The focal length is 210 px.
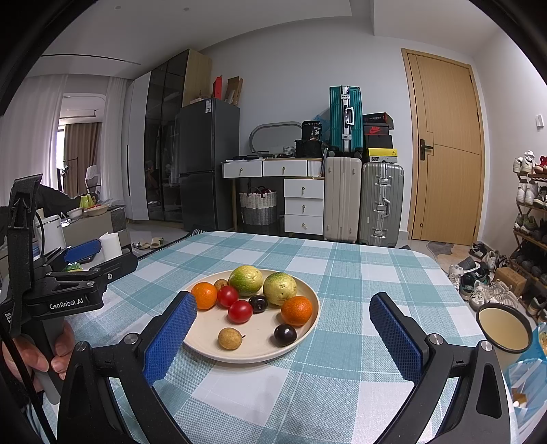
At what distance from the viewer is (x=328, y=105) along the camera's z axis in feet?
5.97

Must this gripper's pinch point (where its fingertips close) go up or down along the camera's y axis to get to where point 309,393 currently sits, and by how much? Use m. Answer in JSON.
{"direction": "down", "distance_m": 0.111}

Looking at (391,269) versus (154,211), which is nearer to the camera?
(391,269)

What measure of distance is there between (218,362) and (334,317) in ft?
0.54

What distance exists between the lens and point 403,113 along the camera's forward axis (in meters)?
1.58

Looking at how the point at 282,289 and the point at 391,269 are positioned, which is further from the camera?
the point at 391,269

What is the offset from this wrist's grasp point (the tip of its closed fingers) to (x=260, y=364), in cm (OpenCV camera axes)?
(-2.6, 10.0, 6.4)

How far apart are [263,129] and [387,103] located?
1.35 metres

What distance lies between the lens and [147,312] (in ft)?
0.85

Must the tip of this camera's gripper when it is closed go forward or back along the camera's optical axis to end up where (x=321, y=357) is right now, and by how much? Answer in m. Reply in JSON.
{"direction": "forward", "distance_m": 0.073}

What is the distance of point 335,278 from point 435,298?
19.2 cm

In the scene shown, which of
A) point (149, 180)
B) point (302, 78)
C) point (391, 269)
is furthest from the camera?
point (149, 180)

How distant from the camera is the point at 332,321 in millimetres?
263

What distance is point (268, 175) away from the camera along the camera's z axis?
1.75 metres

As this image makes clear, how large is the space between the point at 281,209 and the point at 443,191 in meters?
1.70

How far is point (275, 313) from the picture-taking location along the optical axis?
27.7 centimetres

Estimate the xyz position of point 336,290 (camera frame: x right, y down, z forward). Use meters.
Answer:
(0.089, 0.089, 0.337)

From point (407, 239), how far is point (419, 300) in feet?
6.38

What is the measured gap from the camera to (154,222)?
261.2 cm

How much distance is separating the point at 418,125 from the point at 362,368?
88.80 inches

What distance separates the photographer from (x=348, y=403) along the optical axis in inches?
5.56

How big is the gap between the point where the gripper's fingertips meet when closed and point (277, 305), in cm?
17.5

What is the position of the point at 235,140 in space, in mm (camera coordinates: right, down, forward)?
(-539, -1078, 2143)

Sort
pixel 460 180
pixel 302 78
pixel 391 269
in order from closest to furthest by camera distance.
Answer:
pixel 391 269, pixel 460 180, pixel 302 78

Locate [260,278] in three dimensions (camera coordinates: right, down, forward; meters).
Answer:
(-0.034, 0.062, 0.307)

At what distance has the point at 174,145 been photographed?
2.07 meters

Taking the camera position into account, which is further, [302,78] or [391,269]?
[302,78]
